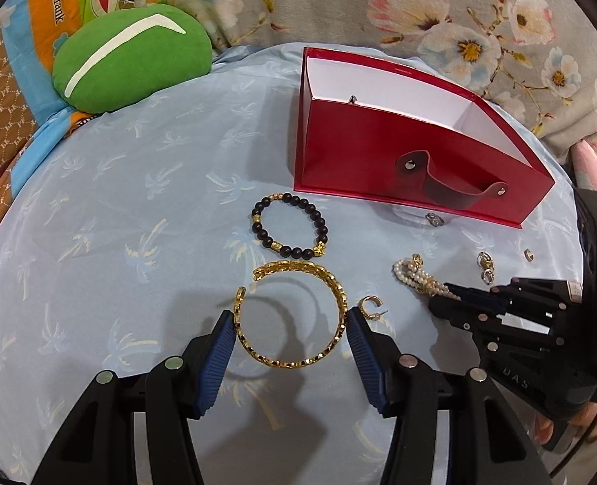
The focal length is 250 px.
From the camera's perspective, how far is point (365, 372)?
8.6cm

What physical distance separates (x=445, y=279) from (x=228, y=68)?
0.54 m

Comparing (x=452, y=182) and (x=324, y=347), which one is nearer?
(x=324, y=347)

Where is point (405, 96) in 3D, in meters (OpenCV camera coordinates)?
(0.187, -0.254, 0.355)

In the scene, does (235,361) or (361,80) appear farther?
(361,80)

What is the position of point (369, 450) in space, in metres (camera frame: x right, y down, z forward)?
(0.046, 0.130, 0.113)

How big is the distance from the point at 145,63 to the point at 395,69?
1.474 ft

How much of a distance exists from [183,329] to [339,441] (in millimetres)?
126

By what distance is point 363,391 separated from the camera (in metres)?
0.14

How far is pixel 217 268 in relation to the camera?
0.18 meters

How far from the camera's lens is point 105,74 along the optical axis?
10.81 inches

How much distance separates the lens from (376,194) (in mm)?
235

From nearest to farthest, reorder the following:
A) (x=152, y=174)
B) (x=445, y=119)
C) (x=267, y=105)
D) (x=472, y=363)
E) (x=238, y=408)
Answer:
1. (x=238, y=408)
2. (x=472, y=363)
3. (x=152, y=174)
4. (x=267, y=105)
5. (x=445, y=119)

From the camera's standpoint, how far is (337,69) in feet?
1.09

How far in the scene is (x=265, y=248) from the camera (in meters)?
0.19

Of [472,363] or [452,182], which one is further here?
[452,182]

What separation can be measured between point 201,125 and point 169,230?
0.590ft

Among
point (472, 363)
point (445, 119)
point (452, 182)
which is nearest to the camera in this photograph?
point (472, 363)

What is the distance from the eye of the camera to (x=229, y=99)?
34.7 cm

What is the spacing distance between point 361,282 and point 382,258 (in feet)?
0.10

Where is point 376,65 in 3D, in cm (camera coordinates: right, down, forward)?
(12.9, -28.5, 31.9)

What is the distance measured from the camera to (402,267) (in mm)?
193

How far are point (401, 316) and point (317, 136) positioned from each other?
154 mm
